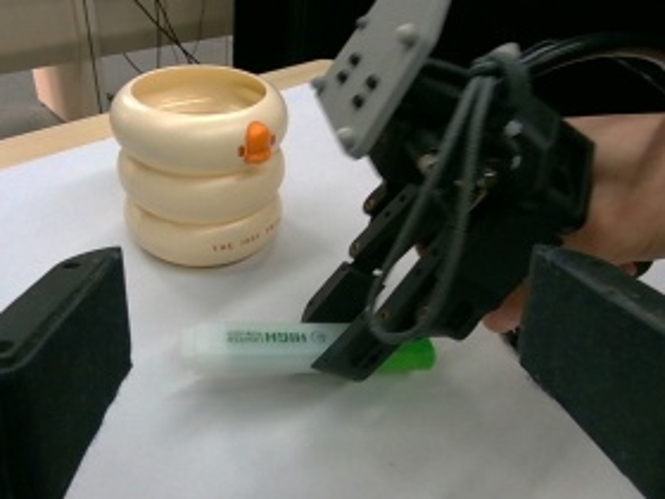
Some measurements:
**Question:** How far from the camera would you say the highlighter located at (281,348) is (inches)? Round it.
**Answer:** Roughly 9 in from the viewpoint.

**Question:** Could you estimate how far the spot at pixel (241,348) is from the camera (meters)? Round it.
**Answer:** It's about 0.23 m away.

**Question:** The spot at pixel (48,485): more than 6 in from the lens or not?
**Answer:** no

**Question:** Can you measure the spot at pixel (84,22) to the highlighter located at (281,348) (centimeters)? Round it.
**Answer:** My estimate is 169 cm.

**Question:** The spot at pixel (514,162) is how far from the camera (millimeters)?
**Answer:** The camera is 175 mm from the spot at pixel (514,162).

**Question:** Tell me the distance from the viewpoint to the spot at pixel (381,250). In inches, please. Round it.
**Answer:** It's 10 in away.

